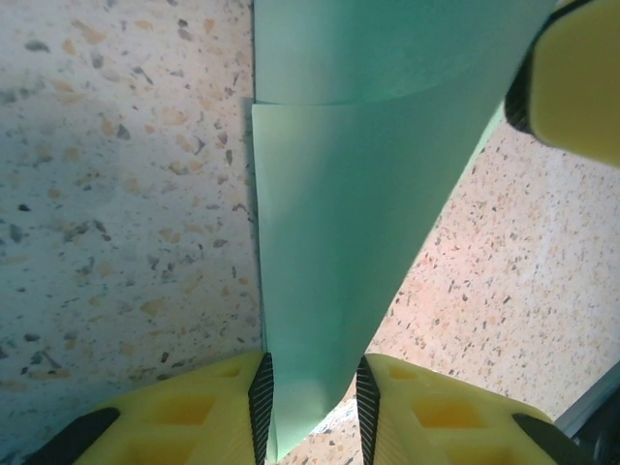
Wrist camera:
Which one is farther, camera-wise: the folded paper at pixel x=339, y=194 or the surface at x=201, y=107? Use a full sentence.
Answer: For the folded paper at pixel x=339, y=194 versus the surface at x=201, y=107, the deeper object is the folded paper at pixel x=339, y=194.
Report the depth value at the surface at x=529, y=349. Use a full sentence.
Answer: The surface at x=529, y=349 sits 187 mm from the camera.
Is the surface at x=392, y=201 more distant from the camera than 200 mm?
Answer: no
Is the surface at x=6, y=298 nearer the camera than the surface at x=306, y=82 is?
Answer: yes
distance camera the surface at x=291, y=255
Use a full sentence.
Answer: The picture puts the surface at x=291, y=255 at a depth of 94 mm.
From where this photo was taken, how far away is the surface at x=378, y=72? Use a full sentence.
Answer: The z-distance from the camera to the surface at x=378, y=72 is 100 mm.
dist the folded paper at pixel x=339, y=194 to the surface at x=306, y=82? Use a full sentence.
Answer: The distance of the folded paper at pixel x=339, y=194 from the surface at x=306, y=82 is about 29 mm.
